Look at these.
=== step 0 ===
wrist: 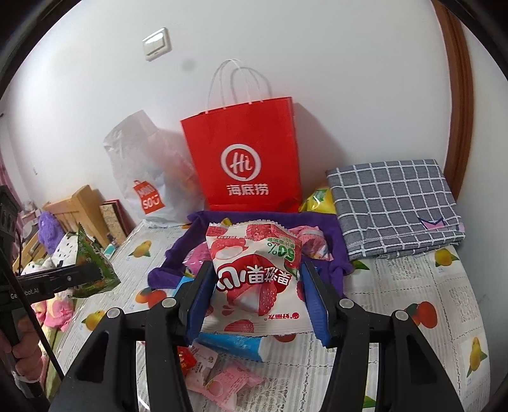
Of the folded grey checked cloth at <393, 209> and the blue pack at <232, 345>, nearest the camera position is the blue pack.
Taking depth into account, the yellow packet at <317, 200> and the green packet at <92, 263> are 42.1 cm apart.
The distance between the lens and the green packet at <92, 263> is 14.2 cm.
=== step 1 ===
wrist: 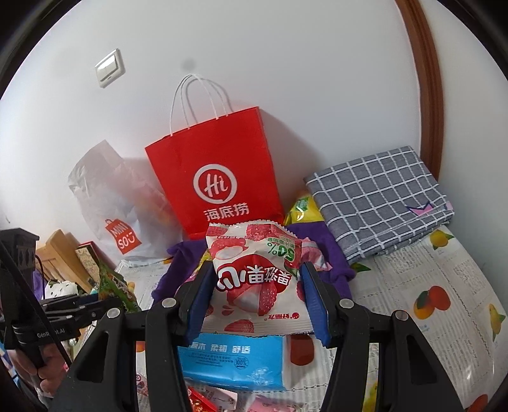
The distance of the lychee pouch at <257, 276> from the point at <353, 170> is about 40.1 cm.
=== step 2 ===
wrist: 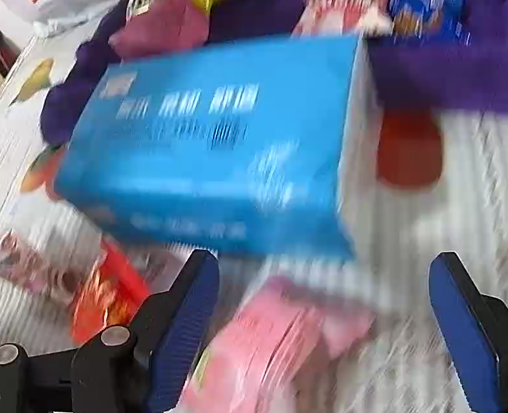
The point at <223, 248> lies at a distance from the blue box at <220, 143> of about 5.9 cm.
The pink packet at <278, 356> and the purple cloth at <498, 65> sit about 15.8 cm from each other.
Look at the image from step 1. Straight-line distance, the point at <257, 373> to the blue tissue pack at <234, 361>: 3.1 cm.
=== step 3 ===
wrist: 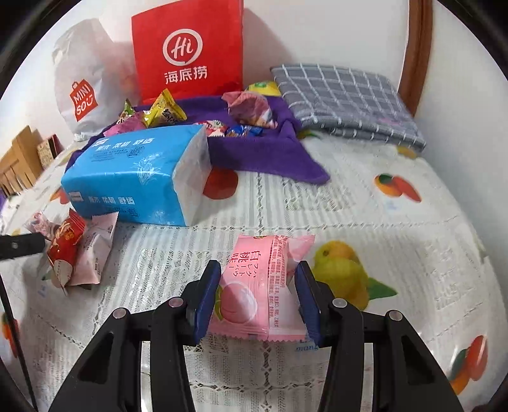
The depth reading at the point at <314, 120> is 26.6 cm.
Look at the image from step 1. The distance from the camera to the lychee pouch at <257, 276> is 10.3 cm.
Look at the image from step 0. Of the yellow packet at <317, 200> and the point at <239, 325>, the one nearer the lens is the point at <239, 325>.
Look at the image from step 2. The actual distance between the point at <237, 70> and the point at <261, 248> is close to 8.0 cm.
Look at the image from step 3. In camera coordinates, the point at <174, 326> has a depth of 6.1 cm.
